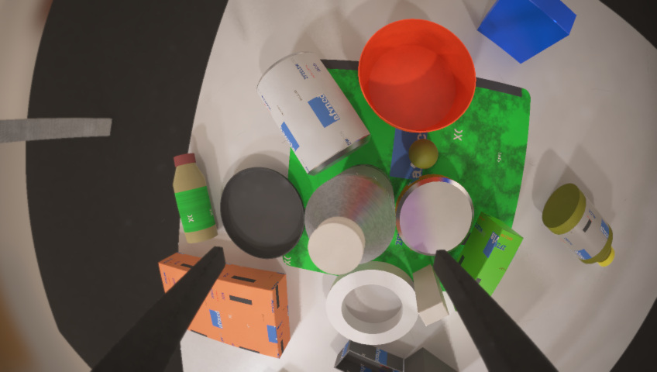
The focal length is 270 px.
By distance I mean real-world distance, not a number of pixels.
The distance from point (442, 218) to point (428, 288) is 0.074 m.
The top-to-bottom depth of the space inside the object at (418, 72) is 0.059 m.
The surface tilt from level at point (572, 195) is 90 deg.
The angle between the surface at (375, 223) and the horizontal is 59 deg.
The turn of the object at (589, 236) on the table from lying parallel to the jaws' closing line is 32 deg.
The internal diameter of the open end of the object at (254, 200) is 0.114 m.
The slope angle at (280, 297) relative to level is 90 deg.
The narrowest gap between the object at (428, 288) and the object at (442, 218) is 0.024 m.
